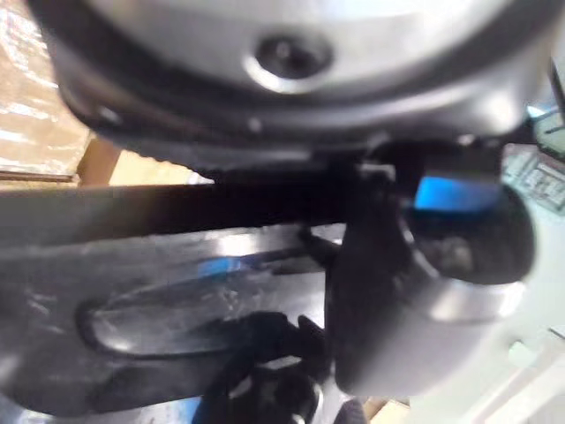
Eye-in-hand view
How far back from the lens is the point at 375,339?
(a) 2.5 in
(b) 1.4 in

a

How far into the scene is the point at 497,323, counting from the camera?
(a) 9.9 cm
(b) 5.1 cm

b

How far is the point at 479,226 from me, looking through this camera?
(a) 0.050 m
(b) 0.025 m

a

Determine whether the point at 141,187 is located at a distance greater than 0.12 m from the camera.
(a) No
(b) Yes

a

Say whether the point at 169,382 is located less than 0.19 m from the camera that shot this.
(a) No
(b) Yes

b

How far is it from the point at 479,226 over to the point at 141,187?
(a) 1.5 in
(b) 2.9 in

b

